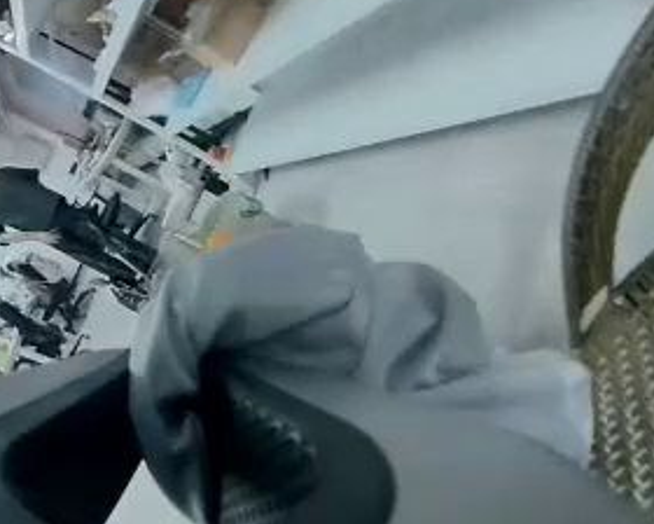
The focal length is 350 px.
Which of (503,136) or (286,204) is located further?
(286,204)

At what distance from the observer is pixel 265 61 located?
0.906 metres

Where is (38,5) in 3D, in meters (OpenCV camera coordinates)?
(-1.088, -1.043, 0.868)

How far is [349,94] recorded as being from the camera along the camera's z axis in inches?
52.13

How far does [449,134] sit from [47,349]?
3.534 m

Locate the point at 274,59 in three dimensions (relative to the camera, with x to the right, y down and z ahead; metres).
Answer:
(-0.111, -0.547, 0.886)

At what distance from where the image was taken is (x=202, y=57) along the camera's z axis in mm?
1120

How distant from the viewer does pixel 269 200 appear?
178.9cm

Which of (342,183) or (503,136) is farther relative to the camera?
(342,183)

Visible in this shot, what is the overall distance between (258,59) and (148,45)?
140.7cm

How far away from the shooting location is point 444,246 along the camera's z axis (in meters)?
1.069

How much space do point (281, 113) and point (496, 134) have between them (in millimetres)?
1002

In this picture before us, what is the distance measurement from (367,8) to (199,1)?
0.763m

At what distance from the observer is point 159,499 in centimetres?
140.1

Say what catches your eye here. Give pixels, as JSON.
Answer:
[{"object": "grey garment", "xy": [288, 305]}]

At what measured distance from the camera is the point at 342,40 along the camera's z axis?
148.0 cm

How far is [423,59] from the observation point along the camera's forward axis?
109.1 cm

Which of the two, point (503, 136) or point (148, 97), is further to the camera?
point (148, 97)
